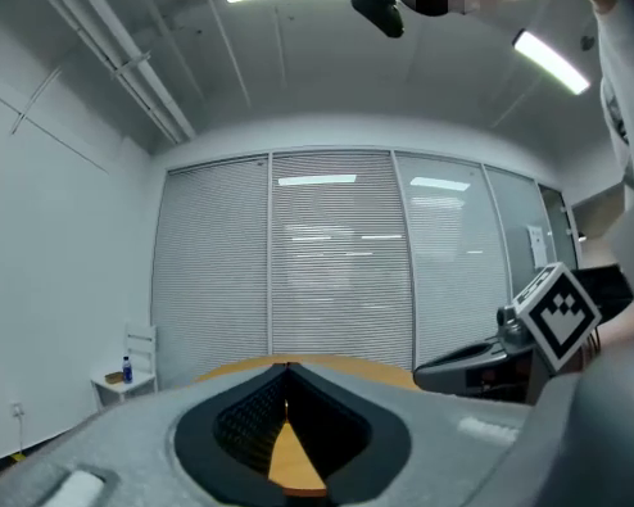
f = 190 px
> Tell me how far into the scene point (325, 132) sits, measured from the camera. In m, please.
1.71 metres.
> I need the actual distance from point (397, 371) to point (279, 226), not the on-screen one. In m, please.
1.25 metres.
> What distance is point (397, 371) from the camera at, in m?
0.84 metres.
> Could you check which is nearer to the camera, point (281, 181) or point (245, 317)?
Point (245, 317).
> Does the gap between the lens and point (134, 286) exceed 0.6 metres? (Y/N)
Y.
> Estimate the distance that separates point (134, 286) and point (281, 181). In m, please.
1.68 metres.
